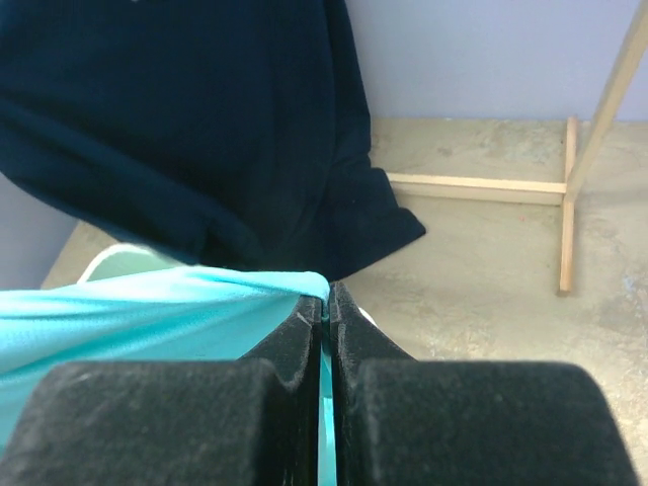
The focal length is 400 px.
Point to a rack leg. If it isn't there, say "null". <568, 223>
